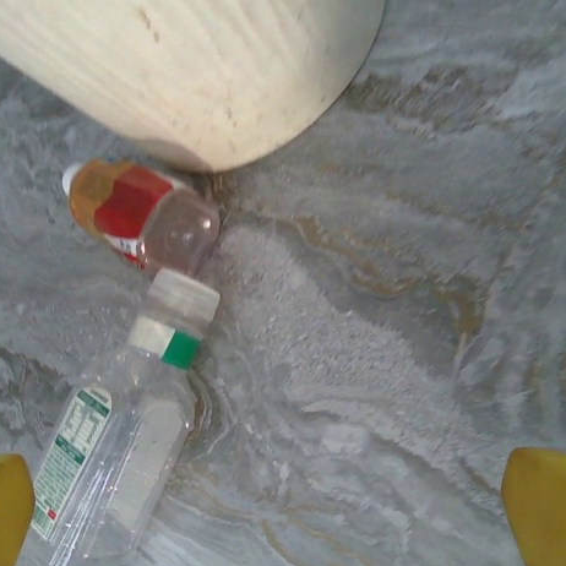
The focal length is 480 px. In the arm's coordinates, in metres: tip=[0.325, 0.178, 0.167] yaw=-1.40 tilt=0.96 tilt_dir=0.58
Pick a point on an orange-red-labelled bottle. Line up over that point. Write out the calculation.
Orange-red-labelled bottle: at (146, 213)
Spot straight below the gripper: (437, 487)
Error right in the image ≈ -0.125 m
Error up in the image ≈ 0.148 m
Image right, in the arm's axes = (cos(yaw), sin(yaw)) = (cos(-1.40), sin(-1.40)) = (0.170, -0.985)
Image up, in the arm's axes = (-sin(yaw), cos(yaw)) = (0.985, 0.170)
Move = error right · image right + error up · image up = -0.125 · (0.170, -0.985) + 0.148 · (0.985, 0.170) = (0.125, 0.148) m
New position = tip + move = (0.325, 0.178) + (0.125, 0.148) = (0.450, 0.326) m
Distance to move = √(0.125² + 0.148²) = 0.194 m
Already lined up (within 0.02 m)? 0.194 ≥ 0.02, so no
